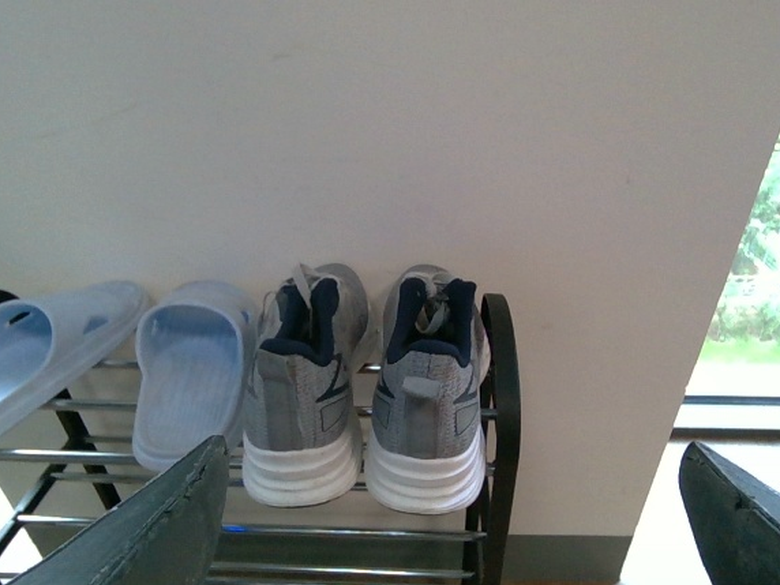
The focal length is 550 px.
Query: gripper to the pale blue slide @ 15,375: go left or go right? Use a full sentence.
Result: The pale blue slide @ 15,375 is positioned to the gripper's left.
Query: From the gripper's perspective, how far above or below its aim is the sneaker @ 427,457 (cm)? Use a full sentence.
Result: The up/down offset of the sneaker @ 427,457 from the tool axis, in the gripper's frame, is 15.8 centimetres down.
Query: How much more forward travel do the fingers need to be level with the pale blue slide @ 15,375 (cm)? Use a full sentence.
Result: For the fingertips to be even with the pale blue slide @ 15,375, the arm must advance 25.4 centimetres.
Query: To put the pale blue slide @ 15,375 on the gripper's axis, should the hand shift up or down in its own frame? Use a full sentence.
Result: To aim directly at the pale blue slide @ 15,375, the end effector must shift, in its own frame, down.
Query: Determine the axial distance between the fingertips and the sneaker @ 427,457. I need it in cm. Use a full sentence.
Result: Measured along the approach axis, the fingertips are short of the sneaker @ 427,457 by 17.0 centimetres.
